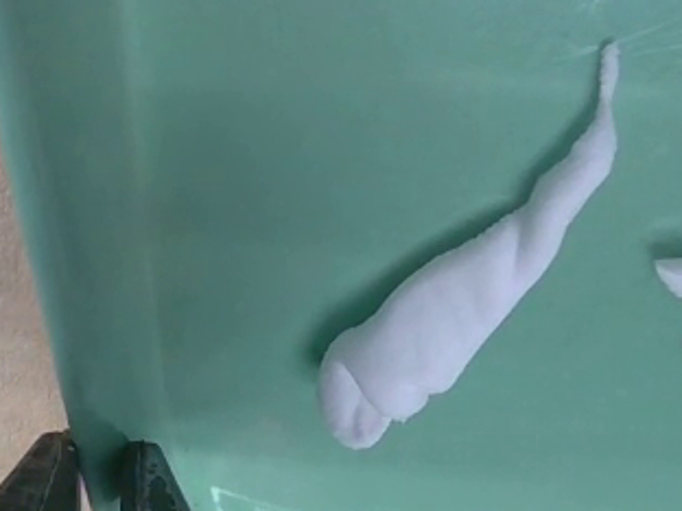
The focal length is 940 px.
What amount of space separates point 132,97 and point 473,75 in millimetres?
41

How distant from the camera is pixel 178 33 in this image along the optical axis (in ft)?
0.362

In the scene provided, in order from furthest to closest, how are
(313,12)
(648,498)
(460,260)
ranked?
(648,498) > (460,260) > (313,12)

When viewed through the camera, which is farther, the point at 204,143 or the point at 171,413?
the point at 171,413

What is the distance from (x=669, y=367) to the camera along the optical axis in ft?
0.491

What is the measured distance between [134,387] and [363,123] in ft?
0.193

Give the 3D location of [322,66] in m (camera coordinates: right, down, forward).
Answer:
(-0.003, -0.022, 0.114)

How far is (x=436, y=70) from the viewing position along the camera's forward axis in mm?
115

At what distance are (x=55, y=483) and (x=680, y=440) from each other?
0.332ft

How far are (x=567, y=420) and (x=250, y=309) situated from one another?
55 millimetres

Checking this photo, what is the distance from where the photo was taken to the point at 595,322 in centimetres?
14.3

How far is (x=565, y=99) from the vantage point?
0.119m

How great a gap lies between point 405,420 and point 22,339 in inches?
2.55

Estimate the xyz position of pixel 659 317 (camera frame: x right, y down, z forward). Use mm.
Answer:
(43, 9, 143)

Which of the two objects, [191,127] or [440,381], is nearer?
[191,127]

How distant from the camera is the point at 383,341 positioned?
14.2 centimetres

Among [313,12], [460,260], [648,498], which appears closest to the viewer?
[313,12]

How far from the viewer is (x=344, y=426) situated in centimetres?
15.3

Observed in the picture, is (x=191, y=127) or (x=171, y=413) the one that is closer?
(x=191, y=127)

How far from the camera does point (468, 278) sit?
13.5 cm

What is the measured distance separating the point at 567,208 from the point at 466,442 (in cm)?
4.9

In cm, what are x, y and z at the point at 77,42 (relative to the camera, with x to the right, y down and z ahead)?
(-3.2, -2.6, 11.0)

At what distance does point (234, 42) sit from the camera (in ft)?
0.366
